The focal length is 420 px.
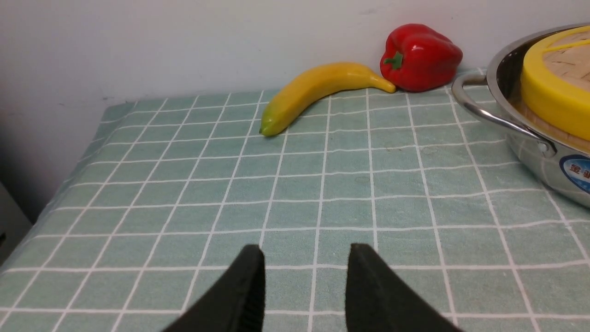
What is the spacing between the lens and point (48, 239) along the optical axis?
37.3 centimetres

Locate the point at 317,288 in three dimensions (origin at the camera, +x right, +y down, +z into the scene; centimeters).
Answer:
(1.4, 8.3, 29.3)

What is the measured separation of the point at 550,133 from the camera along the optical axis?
0.325 metres

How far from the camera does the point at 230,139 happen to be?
0.469 metres

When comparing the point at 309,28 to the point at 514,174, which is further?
the point at 309,28

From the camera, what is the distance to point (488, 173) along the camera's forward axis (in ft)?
1.200

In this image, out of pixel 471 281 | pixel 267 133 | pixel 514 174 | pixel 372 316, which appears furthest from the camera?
pixel 267 133

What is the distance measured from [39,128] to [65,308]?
16.65 inches

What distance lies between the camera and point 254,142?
45.7 centimetres

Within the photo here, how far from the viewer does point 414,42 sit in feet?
1.505

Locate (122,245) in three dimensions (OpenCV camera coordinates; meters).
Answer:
(-0.147, 0.063, 0.353)

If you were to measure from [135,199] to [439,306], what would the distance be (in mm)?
286

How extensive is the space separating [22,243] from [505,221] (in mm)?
410

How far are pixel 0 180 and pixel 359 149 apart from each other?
0.630 m

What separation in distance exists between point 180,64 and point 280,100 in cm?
16.8

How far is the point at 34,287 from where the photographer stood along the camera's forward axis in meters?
0.328

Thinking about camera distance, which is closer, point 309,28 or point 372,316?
point 372,316

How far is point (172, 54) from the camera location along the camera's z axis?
0.542 m

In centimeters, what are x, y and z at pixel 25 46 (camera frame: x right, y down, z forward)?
(-35.6, -16.3, 54.7)

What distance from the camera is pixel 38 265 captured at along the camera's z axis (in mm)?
347

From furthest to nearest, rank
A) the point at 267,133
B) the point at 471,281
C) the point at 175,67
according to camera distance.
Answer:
the point at 175,67 > the point at 267,133 > the point at 471,281

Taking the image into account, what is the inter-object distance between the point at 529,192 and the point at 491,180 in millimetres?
30

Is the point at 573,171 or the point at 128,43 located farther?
the point at 128,43
